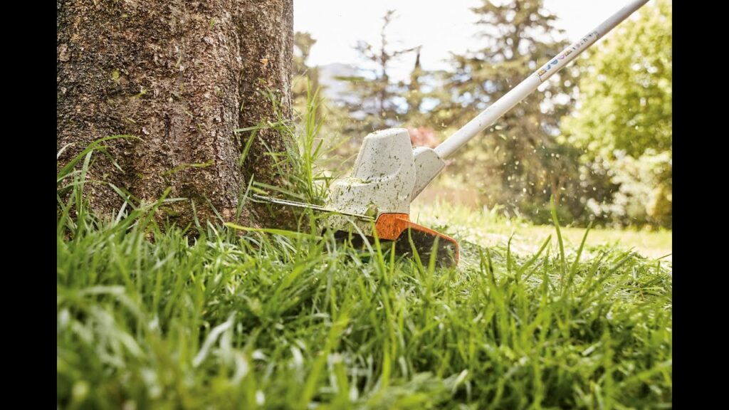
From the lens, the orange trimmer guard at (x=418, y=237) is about 109.2 centimeters away.
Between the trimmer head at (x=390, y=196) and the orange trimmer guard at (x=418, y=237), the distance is 9.0 centimeters.
